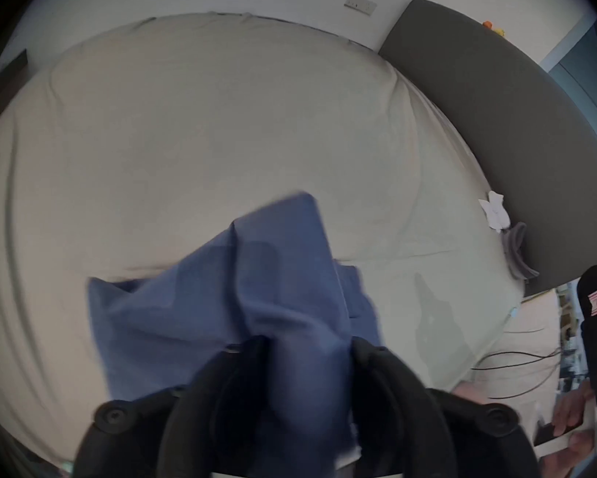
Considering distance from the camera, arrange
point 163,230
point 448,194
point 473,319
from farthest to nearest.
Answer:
point 448,194, point 473,319, point 163,230

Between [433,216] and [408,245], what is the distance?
0.347ft

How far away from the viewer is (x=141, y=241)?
0.532 feet

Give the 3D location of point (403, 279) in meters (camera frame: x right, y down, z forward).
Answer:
(0.133, 0.051, 0.238)

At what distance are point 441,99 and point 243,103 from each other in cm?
87.9

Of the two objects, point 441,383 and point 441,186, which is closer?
point 441,383

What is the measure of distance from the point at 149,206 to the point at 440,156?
0.59 meters

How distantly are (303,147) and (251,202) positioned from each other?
11.9cm

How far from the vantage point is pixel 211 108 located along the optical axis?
0.26m

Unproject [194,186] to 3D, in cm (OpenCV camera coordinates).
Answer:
(-11.1, -5.6, 20.1)

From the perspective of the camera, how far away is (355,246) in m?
0.23

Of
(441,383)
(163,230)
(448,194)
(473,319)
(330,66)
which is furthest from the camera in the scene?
(330,66)

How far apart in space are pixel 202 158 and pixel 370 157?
250mm

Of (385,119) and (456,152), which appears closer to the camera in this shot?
(385,119)

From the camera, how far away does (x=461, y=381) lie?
20.6cm

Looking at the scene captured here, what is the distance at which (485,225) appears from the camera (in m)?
0.39

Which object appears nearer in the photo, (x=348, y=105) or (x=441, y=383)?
(x=441, y=383)

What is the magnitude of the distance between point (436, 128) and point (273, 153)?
60.3cm

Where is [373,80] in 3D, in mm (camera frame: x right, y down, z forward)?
(229, -509, 514)

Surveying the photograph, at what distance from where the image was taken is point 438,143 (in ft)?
1.51

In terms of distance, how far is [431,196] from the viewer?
0.33 metres

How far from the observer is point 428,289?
24.7 cm

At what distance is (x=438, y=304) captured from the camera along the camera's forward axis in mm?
245
